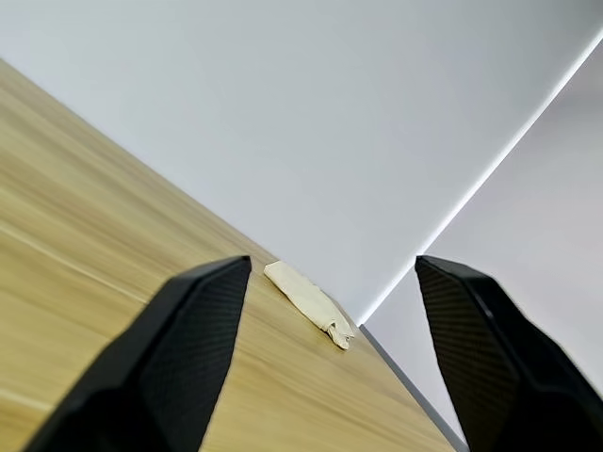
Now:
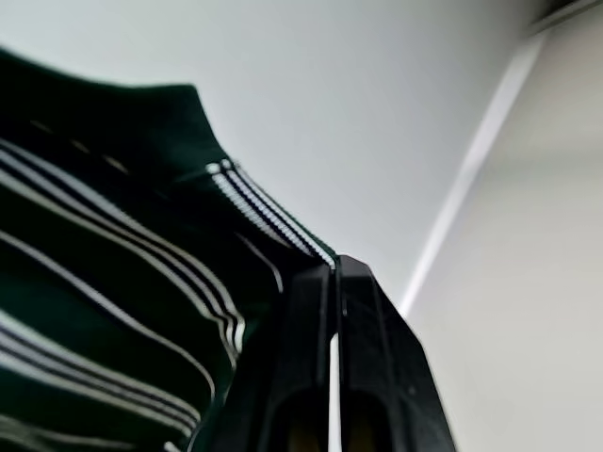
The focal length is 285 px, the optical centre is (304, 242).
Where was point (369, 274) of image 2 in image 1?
on the gripper
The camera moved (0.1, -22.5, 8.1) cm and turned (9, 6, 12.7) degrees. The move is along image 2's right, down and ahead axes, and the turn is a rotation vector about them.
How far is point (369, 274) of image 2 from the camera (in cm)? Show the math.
In image 1: it moves with the camera, so can't triangulate
Depth by eye ≈ 7.8 cm
